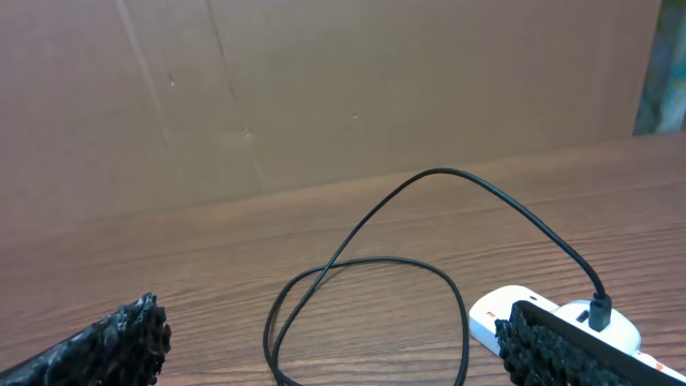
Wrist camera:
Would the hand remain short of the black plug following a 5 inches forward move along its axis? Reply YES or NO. NO
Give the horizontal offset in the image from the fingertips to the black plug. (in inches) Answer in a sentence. To be in line with the black plug, the fingertips should slide 6.5 inches to the right.
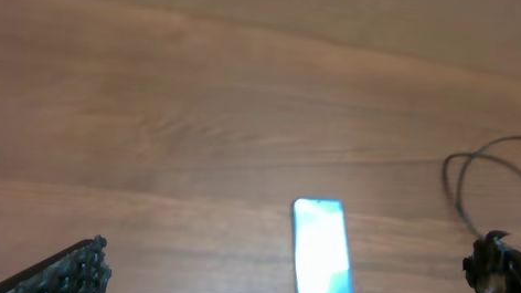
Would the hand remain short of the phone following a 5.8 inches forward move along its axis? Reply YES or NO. YES
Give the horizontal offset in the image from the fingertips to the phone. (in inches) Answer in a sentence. To be in line with the phone, the fingertips should slide 2.4 inches to the right.
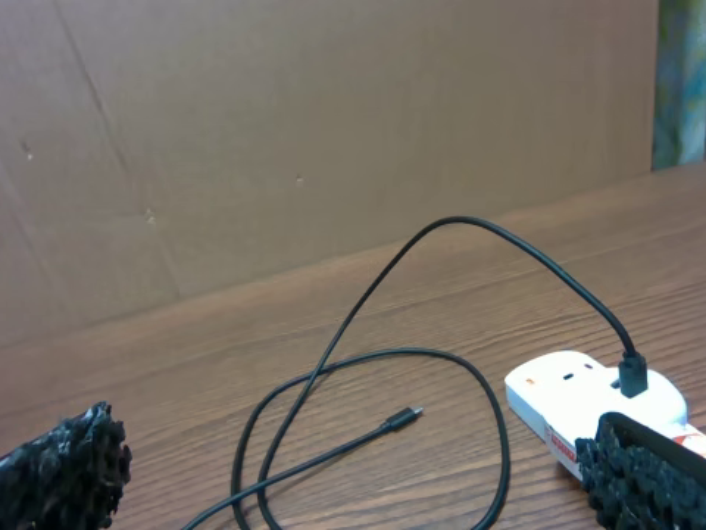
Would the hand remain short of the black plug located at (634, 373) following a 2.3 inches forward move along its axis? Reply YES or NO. YES
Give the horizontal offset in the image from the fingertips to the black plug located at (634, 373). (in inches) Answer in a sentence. To be in line with the black plug located at (634, 373), the fingertips should slide 5.6 inches to the right.
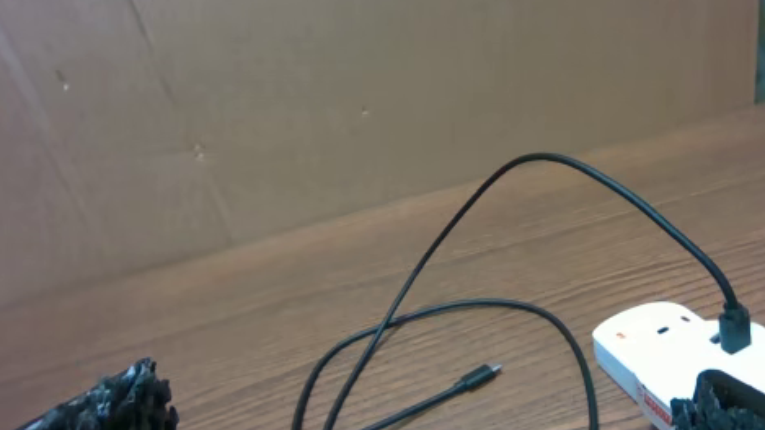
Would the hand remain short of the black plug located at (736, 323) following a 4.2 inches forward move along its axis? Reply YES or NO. YES
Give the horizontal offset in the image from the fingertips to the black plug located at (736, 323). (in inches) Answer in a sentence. To be in line with the black plug located at (736, 323), the fingertips should slide 5.8 inches to the right.
